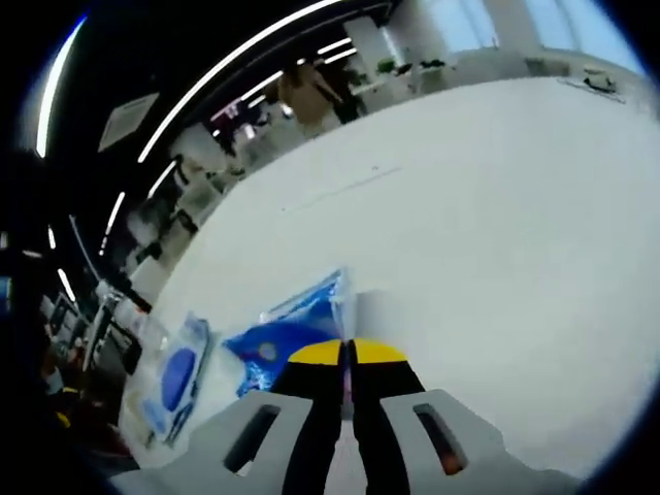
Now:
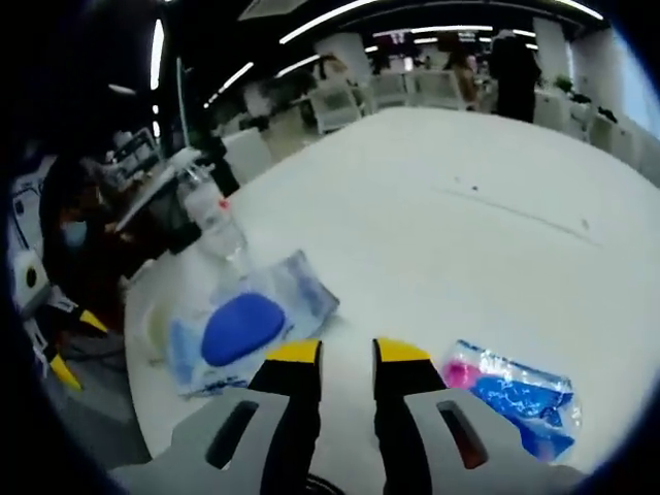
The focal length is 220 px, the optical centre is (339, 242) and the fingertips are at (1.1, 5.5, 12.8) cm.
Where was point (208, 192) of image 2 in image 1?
[127, 304]
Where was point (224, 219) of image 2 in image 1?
[144, 319]
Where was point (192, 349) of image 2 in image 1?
[158, 409]
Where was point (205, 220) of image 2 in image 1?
[133, 324]
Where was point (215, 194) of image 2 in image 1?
[132, 304]
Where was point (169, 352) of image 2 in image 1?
[148, 420]
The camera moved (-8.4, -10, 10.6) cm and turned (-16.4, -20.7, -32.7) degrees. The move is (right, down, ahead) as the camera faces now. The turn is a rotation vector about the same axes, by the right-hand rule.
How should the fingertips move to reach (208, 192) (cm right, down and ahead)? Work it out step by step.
Same point in image 1: (127, 304)
Lens distortion: too large to triangulate
Estimated depth: about 23.8 cm
Right of the camera: about -16.5 cm
Down from the camera: about -6.4 cm
From the fingertips = (right, down, depth) - fingertips = (-16.5, -6.4, 23.8) - (1.1, 5.5, 12.8) = (-17.6, -11.9, 11.0) cm
Would the fingertips close on that exact spot? no
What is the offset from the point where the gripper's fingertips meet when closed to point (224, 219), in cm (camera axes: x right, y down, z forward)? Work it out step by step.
Same point in image 1: (144, 319)
Lens distortion: too large to triangulate
Estimated depth: about 26.5 cm
Right of the camera: about -15.4 cm
Down from the camera: about -3.1 cm
From the fingertips = (right, down, depth) - fingertips = (-15.4, -3.1, 26.5) - (1.1, 5.5, 12.8) = (-16.5, -8.6, 13.7) cm
Would the fingertips close on that exact spot? no
